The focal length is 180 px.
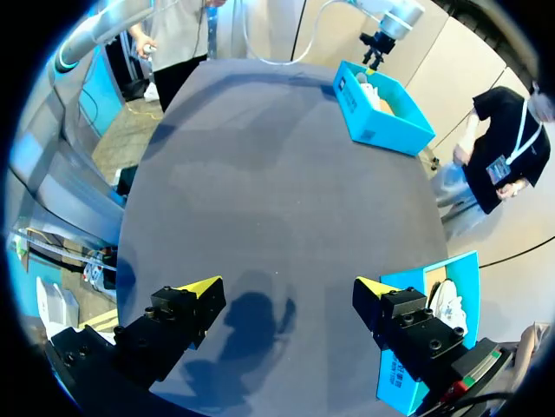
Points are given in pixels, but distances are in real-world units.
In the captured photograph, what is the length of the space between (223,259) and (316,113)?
0.53 meters

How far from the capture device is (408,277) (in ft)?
0.94

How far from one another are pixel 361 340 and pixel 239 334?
0.27 metres

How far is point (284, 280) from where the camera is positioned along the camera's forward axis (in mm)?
350

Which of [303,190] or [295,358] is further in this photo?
[303,190]

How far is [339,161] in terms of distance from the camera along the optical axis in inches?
19.03

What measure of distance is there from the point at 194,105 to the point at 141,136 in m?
1.46

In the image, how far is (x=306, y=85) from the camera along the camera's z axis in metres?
0.61

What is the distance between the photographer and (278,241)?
0.38 meters

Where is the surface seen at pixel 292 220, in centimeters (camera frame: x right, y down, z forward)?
(0.6, 1.4, 39.9)

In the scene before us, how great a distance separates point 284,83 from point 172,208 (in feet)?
2.02

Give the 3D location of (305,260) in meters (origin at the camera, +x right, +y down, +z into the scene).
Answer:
(0.033, 0.097, 0.372)

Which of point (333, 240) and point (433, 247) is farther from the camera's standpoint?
point (433, 247)

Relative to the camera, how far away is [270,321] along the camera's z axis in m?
0.32

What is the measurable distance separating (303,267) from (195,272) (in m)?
0.22

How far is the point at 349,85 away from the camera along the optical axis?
502 mm

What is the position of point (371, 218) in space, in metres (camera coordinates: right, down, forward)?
(0.210, 0.012, 0.435)

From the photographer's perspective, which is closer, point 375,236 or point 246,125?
point 375,236

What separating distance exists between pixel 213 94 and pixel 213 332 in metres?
0.72

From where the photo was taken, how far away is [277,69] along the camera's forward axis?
64.4 cm

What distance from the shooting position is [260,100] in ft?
1.75

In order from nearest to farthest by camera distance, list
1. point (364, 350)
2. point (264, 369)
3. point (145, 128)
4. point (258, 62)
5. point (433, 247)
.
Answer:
point (264, 369) → point (364, 350) → point (433, 247) → point (258, 62) → point (145, 128)

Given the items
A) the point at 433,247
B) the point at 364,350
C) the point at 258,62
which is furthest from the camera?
the point at 258,62
